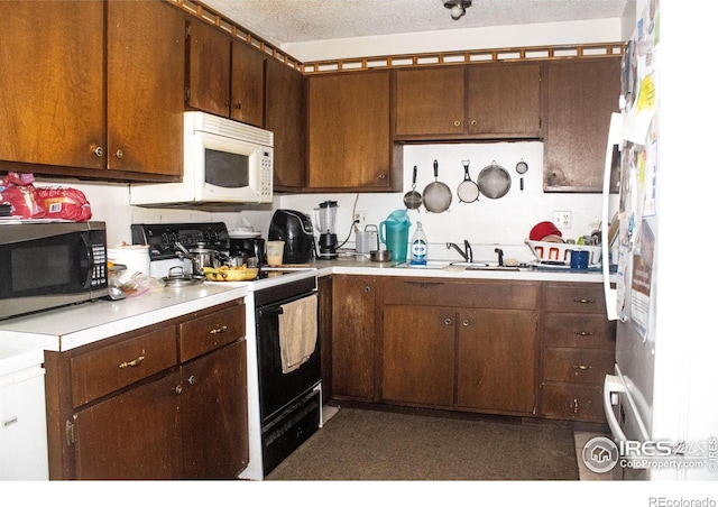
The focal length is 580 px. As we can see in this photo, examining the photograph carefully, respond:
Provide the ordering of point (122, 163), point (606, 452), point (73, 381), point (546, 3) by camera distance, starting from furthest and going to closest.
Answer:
1. point (546, 3)
2. point (606, 452)
3. point (122, 163)
4. point (73, 381)

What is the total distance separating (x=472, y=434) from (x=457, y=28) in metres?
2.47

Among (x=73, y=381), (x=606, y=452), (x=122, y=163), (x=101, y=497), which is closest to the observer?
(x=101, y=497)

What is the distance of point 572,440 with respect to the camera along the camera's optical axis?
116 inches

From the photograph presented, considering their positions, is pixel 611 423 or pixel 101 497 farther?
pixel 611 423

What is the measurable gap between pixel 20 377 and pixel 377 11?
2.76 meters

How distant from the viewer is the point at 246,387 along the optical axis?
2428 millimetres

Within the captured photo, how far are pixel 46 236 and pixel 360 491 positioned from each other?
1.45 m

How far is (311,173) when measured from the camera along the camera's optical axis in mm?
3727

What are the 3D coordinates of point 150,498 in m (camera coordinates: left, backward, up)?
(0.28, -0.78, -0.33)

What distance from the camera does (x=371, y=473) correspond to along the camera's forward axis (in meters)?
2.57

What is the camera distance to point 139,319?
1791 millimetres

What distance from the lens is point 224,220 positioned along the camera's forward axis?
337 centimetres

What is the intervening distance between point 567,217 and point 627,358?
213 centimetres

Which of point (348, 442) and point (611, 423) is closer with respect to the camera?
point (611, 423)

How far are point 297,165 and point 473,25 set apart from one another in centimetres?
141

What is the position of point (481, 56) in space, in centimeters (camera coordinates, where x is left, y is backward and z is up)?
(-76, -355, 122)

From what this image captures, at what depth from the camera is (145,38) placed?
2236mm

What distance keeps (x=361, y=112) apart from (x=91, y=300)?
2171 millimetres

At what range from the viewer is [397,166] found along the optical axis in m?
3.70

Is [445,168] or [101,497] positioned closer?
[101,497]

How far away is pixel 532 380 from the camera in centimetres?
312

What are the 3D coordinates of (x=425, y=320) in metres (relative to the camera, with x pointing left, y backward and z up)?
(-0.38, -3.24, -0.38)
